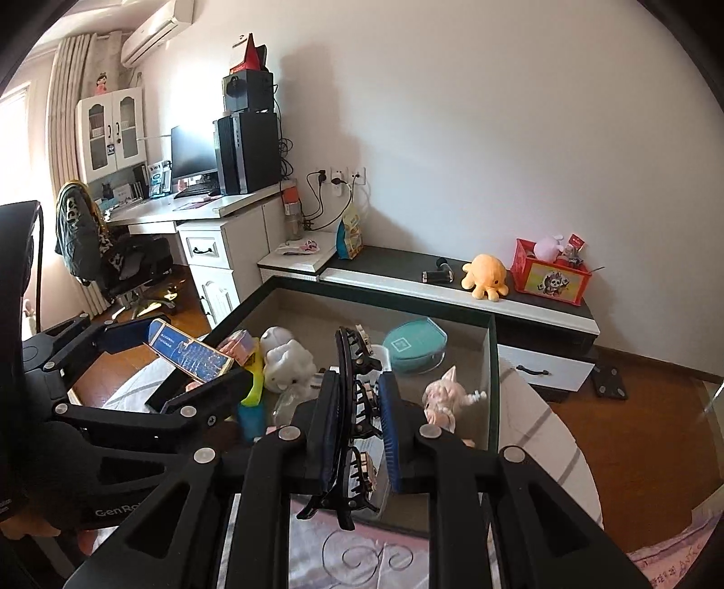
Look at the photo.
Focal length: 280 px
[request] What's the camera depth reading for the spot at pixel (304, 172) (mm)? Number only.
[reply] 1267
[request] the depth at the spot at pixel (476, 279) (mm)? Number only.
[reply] 981
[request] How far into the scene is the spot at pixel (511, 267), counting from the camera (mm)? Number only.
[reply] 1167
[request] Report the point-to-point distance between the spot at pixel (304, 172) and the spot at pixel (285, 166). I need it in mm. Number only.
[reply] 121
